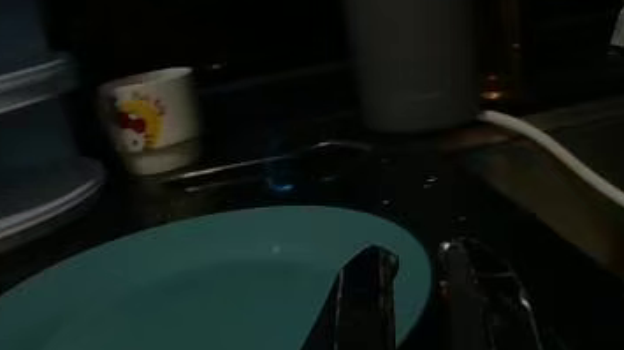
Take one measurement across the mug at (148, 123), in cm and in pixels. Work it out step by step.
Physical size ≈ 7.7 cm
Opposite edges: (109, 131), (196, 114)
Size in the image = √((196 - 109)² + (131 - 114)²) = 89 px
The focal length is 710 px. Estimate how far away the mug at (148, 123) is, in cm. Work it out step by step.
Depth = focal length · physical size / size in the image = 710 · 7.7 / 89 = 61.4 cm
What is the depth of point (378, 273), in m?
0.100
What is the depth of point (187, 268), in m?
0.400
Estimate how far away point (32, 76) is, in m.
0.512
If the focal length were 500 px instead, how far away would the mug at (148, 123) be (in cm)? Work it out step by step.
Depth = focal length · physical size / size in the image = 500 · 7.7 / 89 = 43.3 cm
